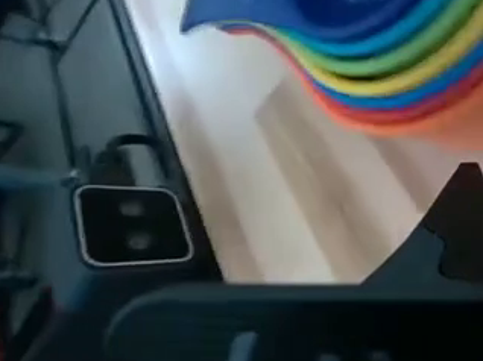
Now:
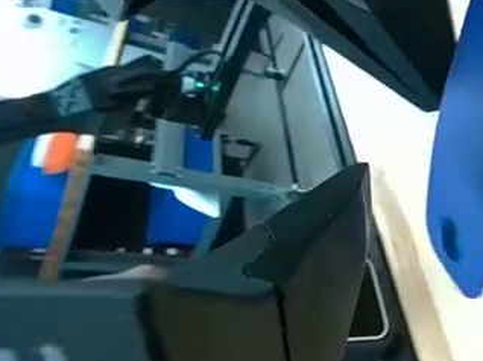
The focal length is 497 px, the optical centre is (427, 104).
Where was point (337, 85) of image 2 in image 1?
[137, 28]
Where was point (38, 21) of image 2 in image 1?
out of view
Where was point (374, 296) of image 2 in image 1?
[179, 226]
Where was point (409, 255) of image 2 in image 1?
[216, 188]
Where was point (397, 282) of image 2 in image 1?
[203, 213]
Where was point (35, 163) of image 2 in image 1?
out of view
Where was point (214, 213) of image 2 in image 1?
out of view
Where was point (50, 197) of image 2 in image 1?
out of view
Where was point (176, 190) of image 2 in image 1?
out of view
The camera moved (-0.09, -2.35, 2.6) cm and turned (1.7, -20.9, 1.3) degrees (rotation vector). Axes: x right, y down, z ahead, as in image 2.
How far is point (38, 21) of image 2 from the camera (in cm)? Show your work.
Same point in image 1: out of view, so can't triangulate
Depth by eye ≈ 311.5 cm
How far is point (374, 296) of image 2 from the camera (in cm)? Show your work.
Same point in image 1: (179, 226)
Lens distortion: small
Without the rotation = (179, 226) rotated by (-1.7, 20.9, -1.3) degrees = (380, 232)
Disparity in y = 232 − 296 = -64 px
Pixels from centre = 232 − 104 = 128 px
Depth = (focal length × move down − pixels from centre × move ahead) ÷ disparity = (497 × (-2.35) − 128 × 2.6) ÷ (-64) = (-1167.95 − 332.8) ÷ (-64) = -1500.75 ÷ (-64) = 23.4 cm
